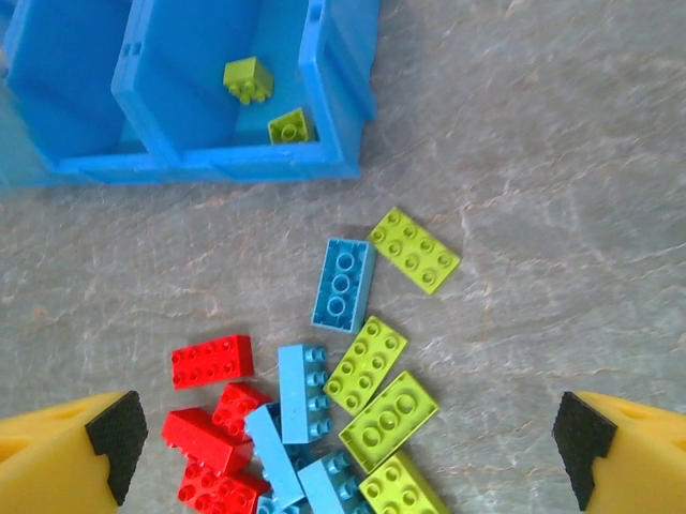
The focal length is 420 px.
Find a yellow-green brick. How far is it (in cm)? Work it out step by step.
Position in the image: (401, 409)
Opposite edges: (353, 455), (423, 387)
Size in pixels = sqrt((423 - 353)^2 + (455 - 387)^2) = 98 px
True size ≈ 6.6 cm
Distance = focal length * true size / size in pixels = 420 * 6.6 / 98 = 28.3 cm
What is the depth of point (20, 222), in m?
0.486
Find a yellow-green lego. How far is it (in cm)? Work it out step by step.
Position in the image: (418, 254)
Opposite edges: (380, 221), (446, 277)
Size in pixels = sqrt((446 - 380)^2 + (277 - 221)^2) = 87 px
True size ≈ 6.3 cm
Distance = focal length * true size / size in pixels = 420 * 6.3 / 87 = 30.4 cm
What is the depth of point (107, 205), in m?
0.437
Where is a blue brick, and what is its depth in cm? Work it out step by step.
Position in the image: (348, 259)
Opposite edges: (335, 329), (353, 241)
Size in pixels = sqrt((353 - 335)^2 + (329 - 241)^2) = 90 px
True size ≈ 6.4 cm
Distance = focal length * true size / size in pixels = 420 * 6.4 / 90 = 29.9 cm
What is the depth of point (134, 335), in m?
0.384
